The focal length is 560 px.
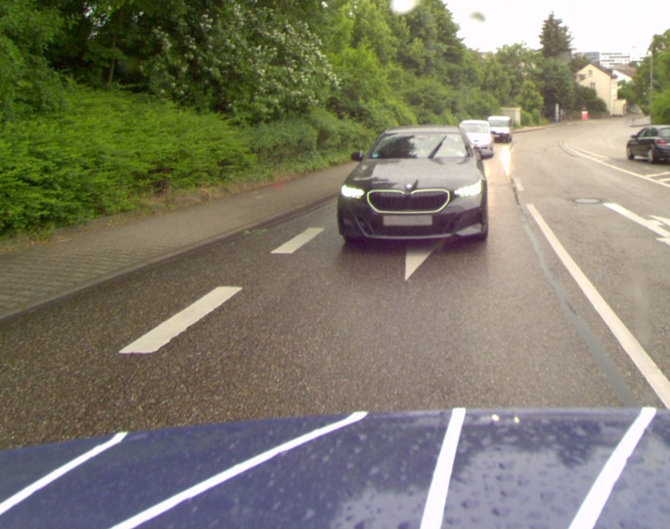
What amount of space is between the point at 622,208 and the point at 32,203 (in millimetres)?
9110

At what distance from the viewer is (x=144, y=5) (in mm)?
10870

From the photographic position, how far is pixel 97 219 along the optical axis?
896cm

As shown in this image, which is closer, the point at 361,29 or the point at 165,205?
the point at 165,205

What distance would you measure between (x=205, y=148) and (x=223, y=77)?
260 cm

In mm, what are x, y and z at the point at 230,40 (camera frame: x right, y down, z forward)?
(-2445, -5307, 13402)

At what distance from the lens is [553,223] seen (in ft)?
28.3

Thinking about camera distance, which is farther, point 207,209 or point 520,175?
point 520,175

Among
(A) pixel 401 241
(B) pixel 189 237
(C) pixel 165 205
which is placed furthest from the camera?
(C) pixel 165 205

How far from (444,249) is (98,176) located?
4944 millimetres

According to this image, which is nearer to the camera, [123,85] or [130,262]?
[130,262]

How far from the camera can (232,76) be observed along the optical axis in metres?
13.0

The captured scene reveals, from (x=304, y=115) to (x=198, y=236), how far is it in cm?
887

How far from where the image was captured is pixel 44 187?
7736 mm

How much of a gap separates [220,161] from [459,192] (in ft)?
20.2

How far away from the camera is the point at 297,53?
1561 centimetres

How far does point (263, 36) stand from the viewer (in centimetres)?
1462

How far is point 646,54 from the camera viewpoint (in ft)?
192

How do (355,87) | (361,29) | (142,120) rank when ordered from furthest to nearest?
(361,29) → (355,87) → (142,120)

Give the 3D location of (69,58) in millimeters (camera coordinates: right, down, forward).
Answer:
(-4977, -4023, 11561)

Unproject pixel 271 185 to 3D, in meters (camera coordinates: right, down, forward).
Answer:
(-1.31, -1.80, 13.16)

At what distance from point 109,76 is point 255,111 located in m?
3.80

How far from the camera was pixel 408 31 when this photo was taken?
43413mm
